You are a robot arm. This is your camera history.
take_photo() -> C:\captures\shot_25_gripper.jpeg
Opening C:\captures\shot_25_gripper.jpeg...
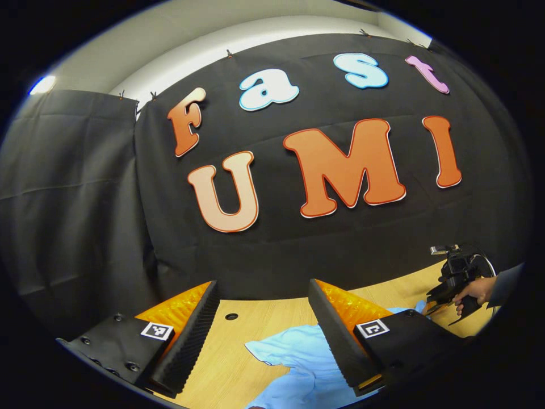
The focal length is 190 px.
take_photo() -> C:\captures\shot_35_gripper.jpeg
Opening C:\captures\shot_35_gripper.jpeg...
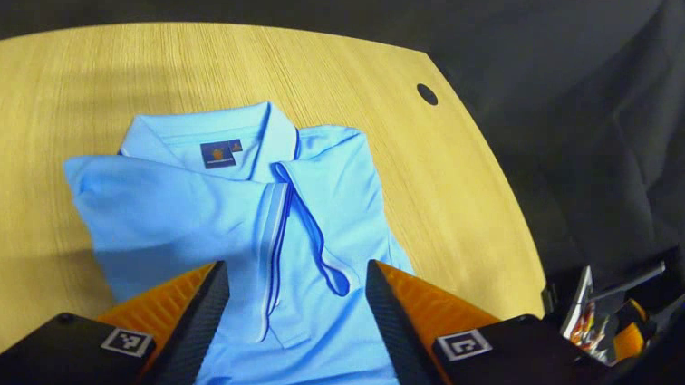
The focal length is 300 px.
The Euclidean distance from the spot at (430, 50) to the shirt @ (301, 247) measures 553 mm.
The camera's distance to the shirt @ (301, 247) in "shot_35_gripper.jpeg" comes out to 256 mm.
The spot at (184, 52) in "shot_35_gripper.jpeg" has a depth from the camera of 262 mm.
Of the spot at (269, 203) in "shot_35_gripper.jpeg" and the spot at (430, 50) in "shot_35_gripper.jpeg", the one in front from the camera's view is the spot at (269, 203) in "shot_35_gripper.jpeg".
